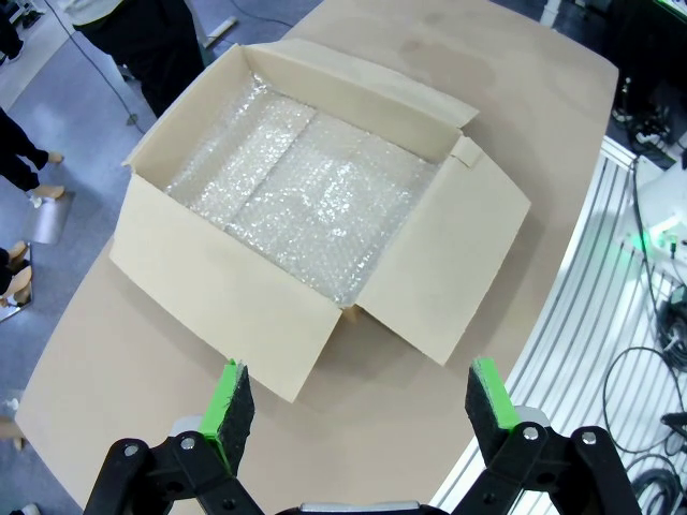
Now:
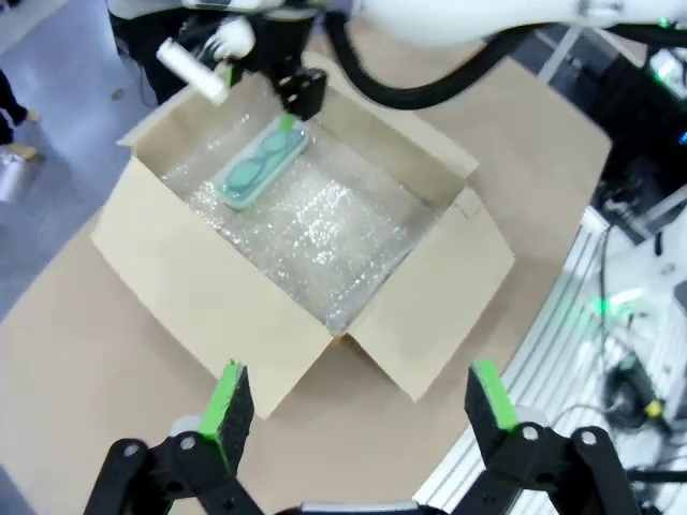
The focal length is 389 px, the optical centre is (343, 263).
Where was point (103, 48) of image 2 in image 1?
[110, 80]
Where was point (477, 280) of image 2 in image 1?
[490, 231]
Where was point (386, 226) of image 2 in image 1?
[392, 192]
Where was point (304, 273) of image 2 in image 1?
[315, 253]
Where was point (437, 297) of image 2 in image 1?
[448, 255]
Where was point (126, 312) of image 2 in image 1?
[153, 320]
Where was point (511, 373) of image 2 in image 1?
[554, 325]
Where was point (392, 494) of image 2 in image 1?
[434, 466]
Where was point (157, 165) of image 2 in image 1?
[160, 177]
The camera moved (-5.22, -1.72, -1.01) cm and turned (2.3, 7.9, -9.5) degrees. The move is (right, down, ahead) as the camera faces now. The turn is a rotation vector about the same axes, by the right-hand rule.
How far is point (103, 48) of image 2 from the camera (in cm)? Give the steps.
Same point in image 1: (110, 80)
Lens distortion: too large to triangulate
Depth by eye ≈ 175.1 cm
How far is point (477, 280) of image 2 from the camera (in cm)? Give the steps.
Same point in image 1: (490, 231)
Lens distortion: too large to triangulate
Depth by eye ≈ 46.6 cm
